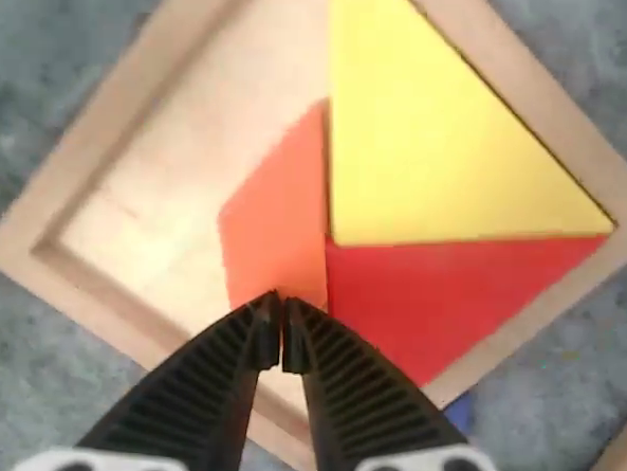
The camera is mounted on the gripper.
Input: How far apart, point to point, are the spot at pixel (52,100) and the spot at pixel (515,30)?
(A) 154 millimeters
(B) 99 millimeters
(C) 374 millimeters
(D) 240 millimeters
Output: B
Input: Which of the spot at pixel (121,271) and the spot at pixel (583,388) is the camera farther from?
(A) the spot at pixel (121,271)
(B) the spot at pixel (583,388)
Output: B
Input: how far the spot at pixel (583,388) from the spot at pixel (121,271)
(A) 131 millimeters
(B) 256 millimeters
(C) 34 millimeters
(D) 67 millimeters
Output: A
Input: Report the point-to-point distance between the spot at pixel (241,265) and the spot at pixel (333,106).
(A) 45 millimeters
(B) 188 millimeters
(C) 92 millimeters
Output: A
Input: distance from camera to the spot at pixel (116,65)?
(A) 142 millimeters
(B) 203 millimeters
(C) 100 millimeters
(D) 70 millimeters
Output: C
